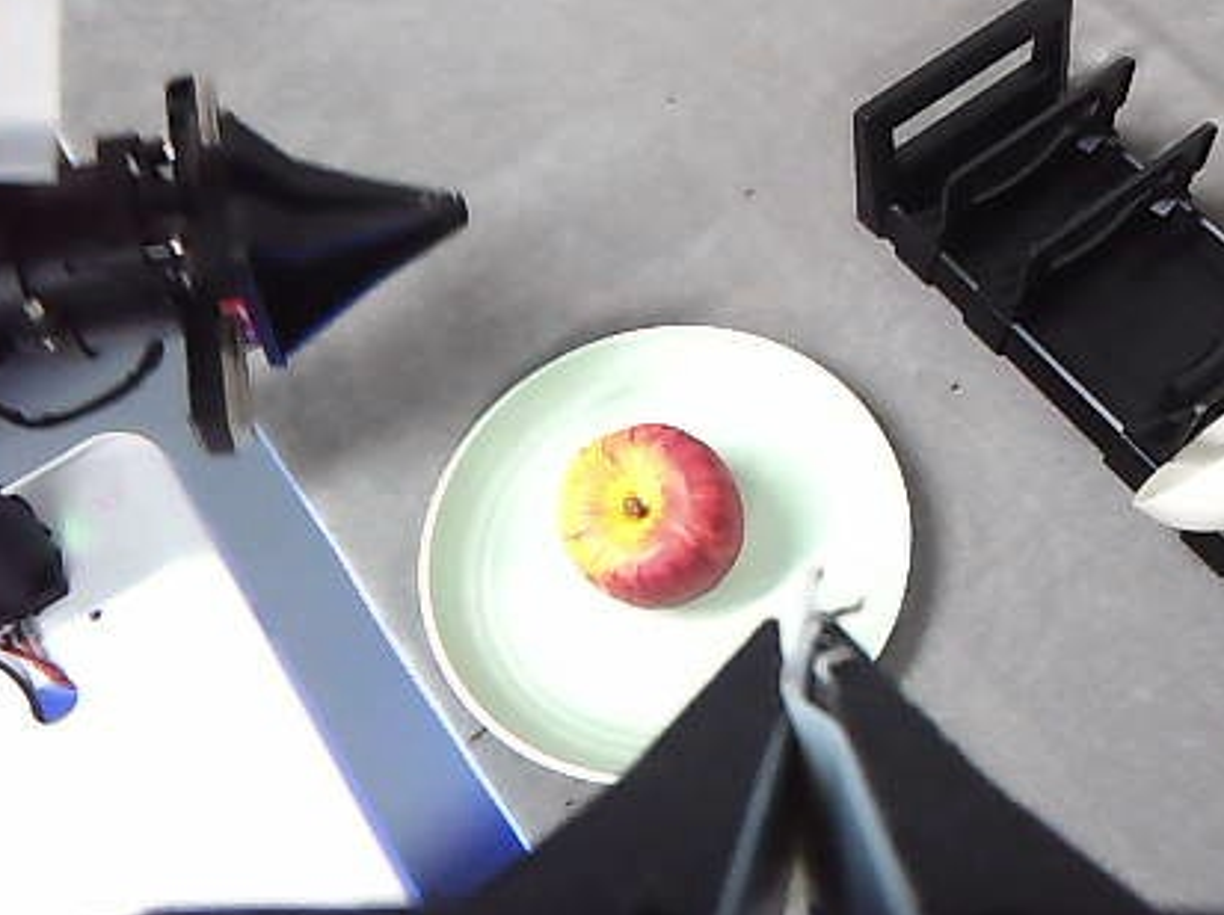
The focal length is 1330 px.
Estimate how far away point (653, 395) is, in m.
0.591
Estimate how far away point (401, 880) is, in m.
0.505
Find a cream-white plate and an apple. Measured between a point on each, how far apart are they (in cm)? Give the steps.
Cream-white plate: pixel (579, 673), depth ~ 53.4 cm
Apple: pixel (650, 519), depth ~ 50.0 cm
Gap in the image plane ~ 7.2 cm
Depth gap = 53.4 - 50.0 = 3.4 cm
Total distance = sqrt(gap in the image plane**2 + depth gap**2) = sqrt(7.2**2 + 3.4**2) = 8.0 cm
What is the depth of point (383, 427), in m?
0.597
